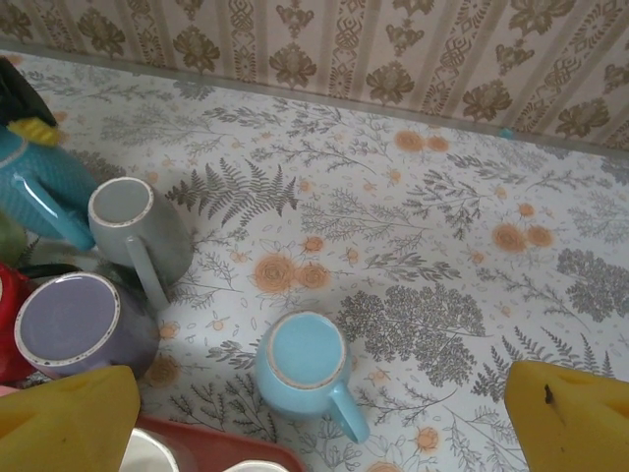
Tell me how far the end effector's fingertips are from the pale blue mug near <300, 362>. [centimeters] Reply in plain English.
Right now, the pale blue mug near <300, 362> is 18.2 cm from the gripper tips.
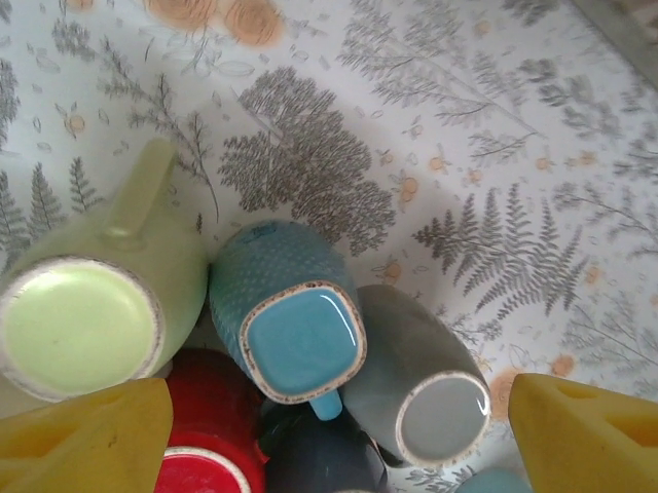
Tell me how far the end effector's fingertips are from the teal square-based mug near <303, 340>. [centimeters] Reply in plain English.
Right now, the teal square-based mug near <303, 340> is 7.2 cm from the gripper tips.
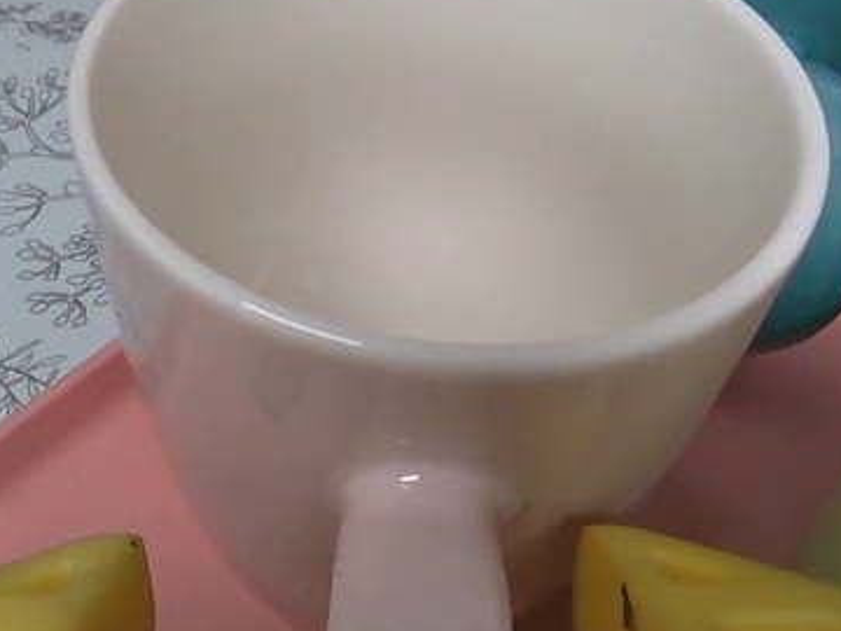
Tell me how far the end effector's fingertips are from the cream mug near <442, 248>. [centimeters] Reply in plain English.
Right now, the cream mug near <442, 248> is 6.4 cm from the gripper tips.
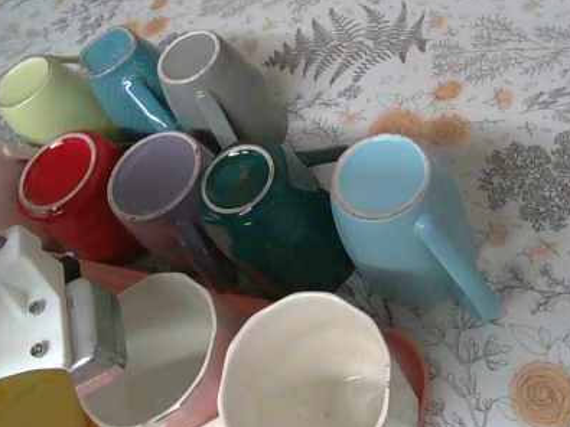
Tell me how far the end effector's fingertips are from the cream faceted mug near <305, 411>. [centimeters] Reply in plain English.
Right now, the cream faceted mug near <305, 411> is 24.2 cm from the gripper tips.
